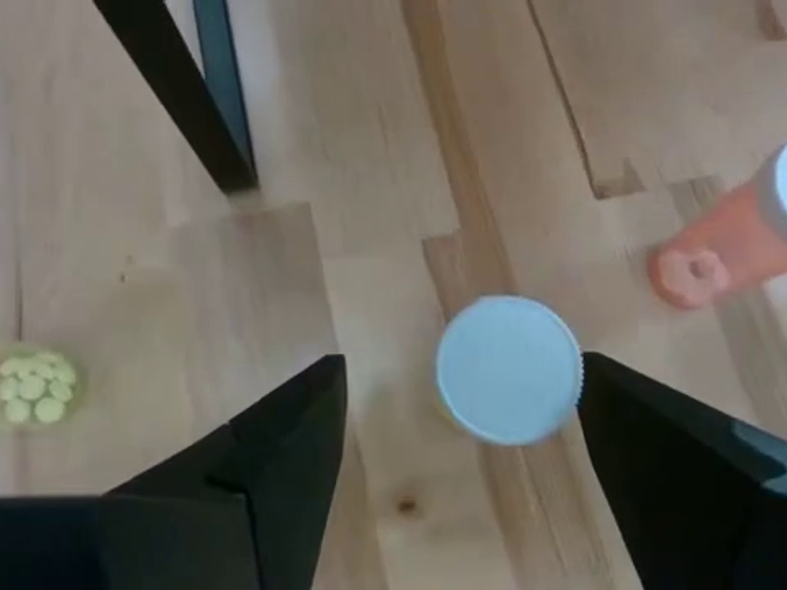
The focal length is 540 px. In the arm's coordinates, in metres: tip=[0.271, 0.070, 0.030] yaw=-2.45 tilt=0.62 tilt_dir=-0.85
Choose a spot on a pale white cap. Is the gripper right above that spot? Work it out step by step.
Pale white cap: at (509, 369)
Spot straight below the gripper: (474, 381)
Error right in the image ≈ 0.004 m
Error up in the image ≈ 0.000 m
Image right, in the arm's axes = (cos(yaw), sin(yaw)) = (cos(-2.45), sin(-2.45)) = (-0.770, -0.638)
Image up, in the arm's axes = (-sin(yaw), cos(yaw)) = (0.638, -0.770)
Move = error right × image right + error up × image up = 0.004 × (-0.770, -0.638) + 0.000 × (0.638, -0.770) = (-0.003, -0.003) m
Goal = tip + move = (0.271, 0.070) + (-0.003, -0.003) = (0.268, 0.067) m
Distance to move = √((-0.003)² + (-0.003)²) = 0.004 m
Lined up (within 0.02 m)? 0.004 < 0.02, so yes
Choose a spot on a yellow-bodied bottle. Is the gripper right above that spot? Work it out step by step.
Yellow-bodied bottle: at (0, 390)
Spot straight below the gripper: (474, 381)
Error right in the image ≈ -0.126 m
Error up in the image ≈ 0.000 m
Image right, in the arm's axes = (cos(yaw), sin(yaw)) = (cos(-2.45), sin(-2.45)) = (-0.770, -0.638)
Image up, in the arm's axes = (-sin(yaw), cos(yaw)) = (0.638, -0.770)
Move = error right × image right + error up × image up = -0.126 × (-0.770, -0.638) + 0.000 × (0.638, -0.770) = (0.097, 0.080) m
Goal = tip + move = (0.271, 0.070) + (0.097, 0.080) = (0.368, 0.150) m
Distance to move = √(0.097² + 0.080²) = 0.126 m
Lined up (within 0.02 m)? 0.126 ≥ 0.02, so no
